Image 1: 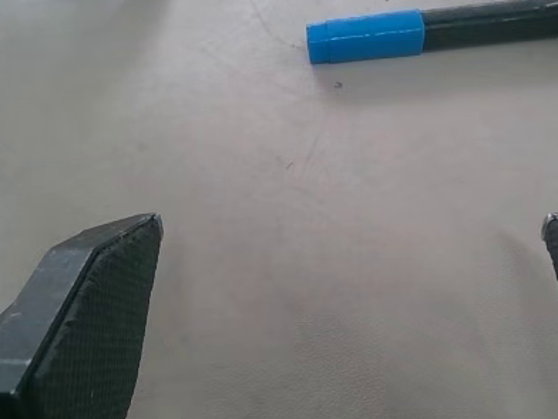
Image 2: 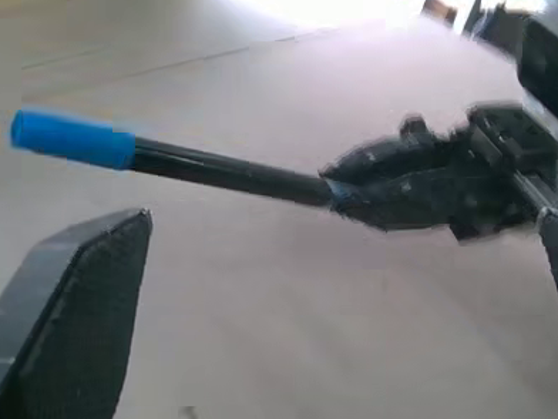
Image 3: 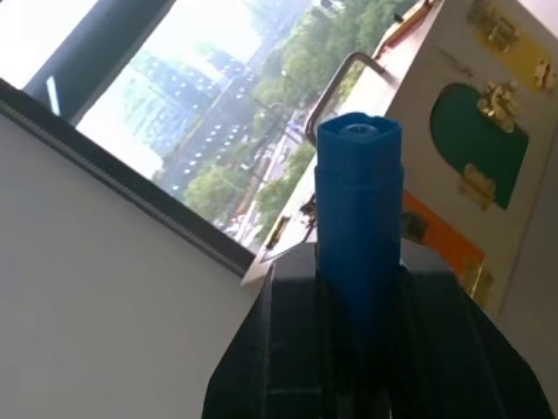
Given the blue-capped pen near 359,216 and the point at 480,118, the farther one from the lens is the point at 480,118.
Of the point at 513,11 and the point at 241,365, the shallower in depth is the point at 241,365.
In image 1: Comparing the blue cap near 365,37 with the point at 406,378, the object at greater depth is the blue cap near 365,37.
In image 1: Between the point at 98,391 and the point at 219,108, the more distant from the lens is the point at 219,108.
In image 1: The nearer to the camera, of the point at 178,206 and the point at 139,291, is the point at 139,291.
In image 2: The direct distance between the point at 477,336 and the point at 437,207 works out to 2.4 inches.
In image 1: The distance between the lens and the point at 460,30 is 6.1 inches.
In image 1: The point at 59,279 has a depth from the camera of 2.8 inches.
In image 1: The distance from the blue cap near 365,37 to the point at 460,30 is 1.1 inches.
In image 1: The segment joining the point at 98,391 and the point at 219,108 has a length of 3.8 inches.
